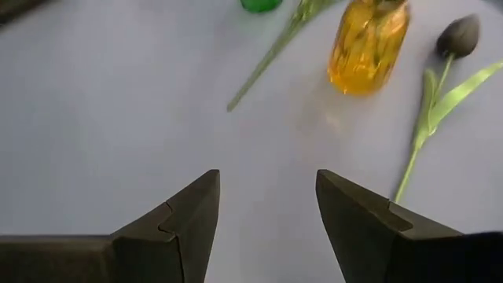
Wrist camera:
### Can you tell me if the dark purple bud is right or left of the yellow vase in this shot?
Right.

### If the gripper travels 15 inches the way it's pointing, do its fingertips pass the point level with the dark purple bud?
Yes.

